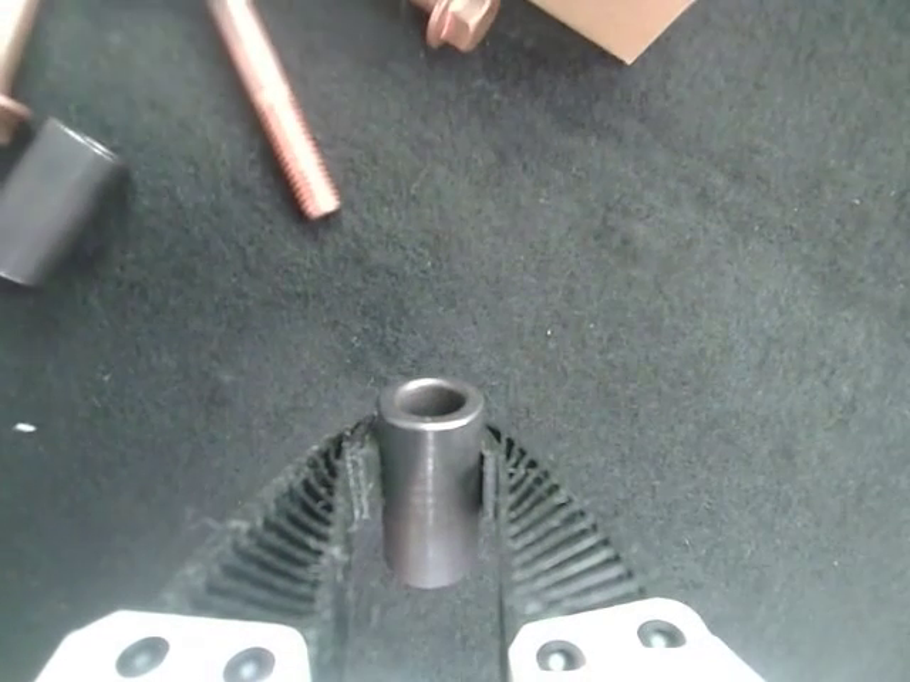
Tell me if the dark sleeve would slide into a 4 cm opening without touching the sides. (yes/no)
yes
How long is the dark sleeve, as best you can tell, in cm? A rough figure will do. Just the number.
4
